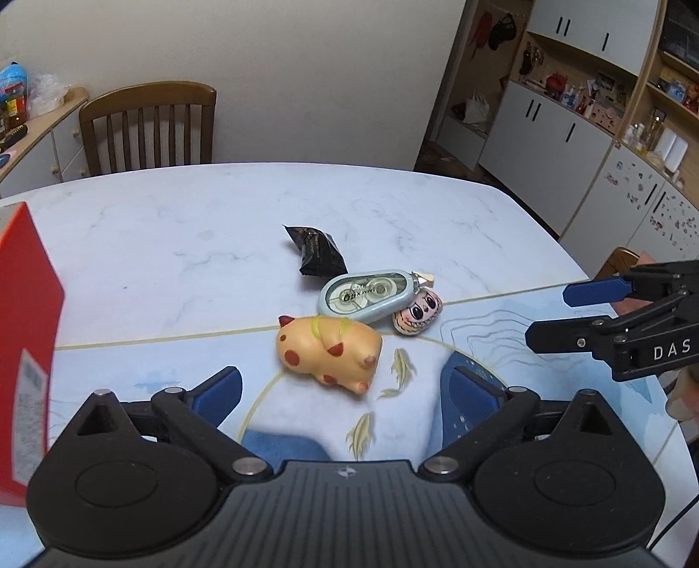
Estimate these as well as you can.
**Question:** is the camera less than 60 cm away from the spot at pixel (370, 277)
Reply YES or NO.
**Answer:** YES

**Question:** is the camera less than 60 cm away from the table at (174, 227)
Reply YES or NO.
**Answer:** YES

**Question:** is the camera less than 11 cm away from the spotted pig toy at (328, 350)
Reply YES or NO.
**Answer:** NO

**Question:** is the camera less than 50 cm away from the spot at pixel (203, 69)
Reply YES or NO.
**Answer:** NO

